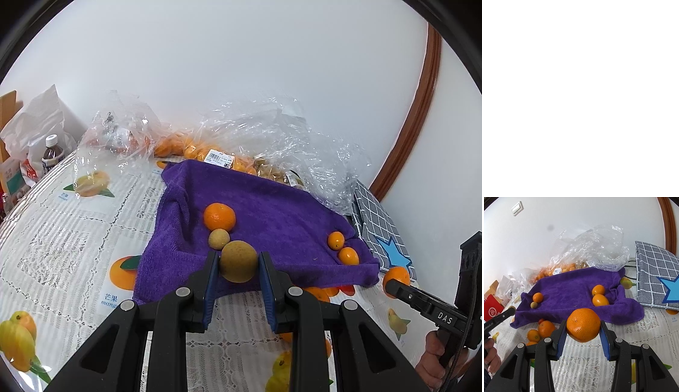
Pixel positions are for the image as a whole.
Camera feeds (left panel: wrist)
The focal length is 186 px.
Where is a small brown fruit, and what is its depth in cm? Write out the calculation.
Location: (219, 239)
Opposite edges: (210, 246), (226, 231)
Span in pixels = √((226 - 210)² + (246 - 231)²) = 22 px
Physical span ≈ 2.5 cm
Distance = focal length · physical span / span in pixels = 186 · 2.5 / 22 = 21.1 cm
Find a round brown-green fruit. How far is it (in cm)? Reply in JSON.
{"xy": [239, 261], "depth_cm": 11.1}
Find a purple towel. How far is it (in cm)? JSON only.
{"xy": [271, 211], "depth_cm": 32.8}
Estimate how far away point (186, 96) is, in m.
0.379
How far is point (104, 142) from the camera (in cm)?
23.5
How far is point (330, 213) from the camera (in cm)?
37.1
